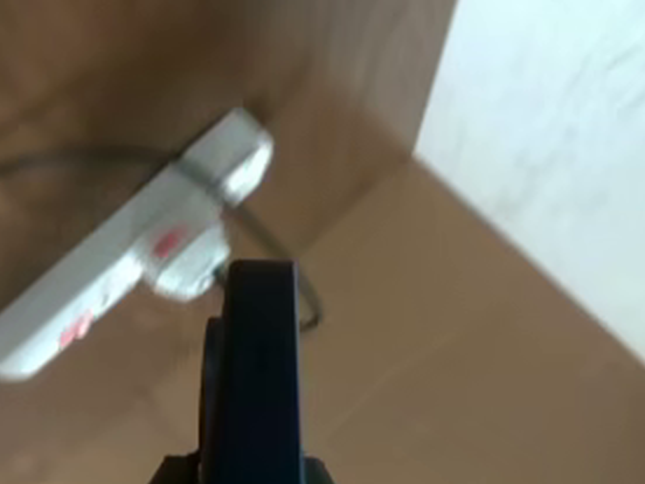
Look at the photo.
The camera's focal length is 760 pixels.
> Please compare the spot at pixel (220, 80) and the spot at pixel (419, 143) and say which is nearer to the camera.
Of the spot at pixel (220, 80) and the spot at pixel (419, 143), the one in front from the camera's view is the spot at pixel (220, 80).
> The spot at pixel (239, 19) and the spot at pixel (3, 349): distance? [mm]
The spot at pixel (3, 349) lies at a distance from the spot at pixel (239, 19) of about 227 mm.
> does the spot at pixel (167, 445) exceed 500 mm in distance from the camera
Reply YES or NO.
YES.
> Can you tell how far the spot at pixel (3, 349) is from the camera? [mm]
From the viewpoint of this photo, the spot at pixel (3, 349) is 419 mm away.
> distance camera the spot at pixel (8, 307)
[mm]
Along the camera's viewing axis, the spot at pixel (8, 307) is 421 mm out.
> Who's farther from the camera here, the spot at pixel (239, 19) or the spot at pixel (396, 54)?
Of the spot at pixel (239, 19) and the spot at pixel (396, 54), the one sitting further away is the spot at pixel (396, 54).
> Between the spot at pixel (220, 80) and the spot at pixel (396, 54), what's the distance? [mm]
distance from the spot at pixel (220, 80) to the spot at pixel (396, 54) is roughly 229 mm
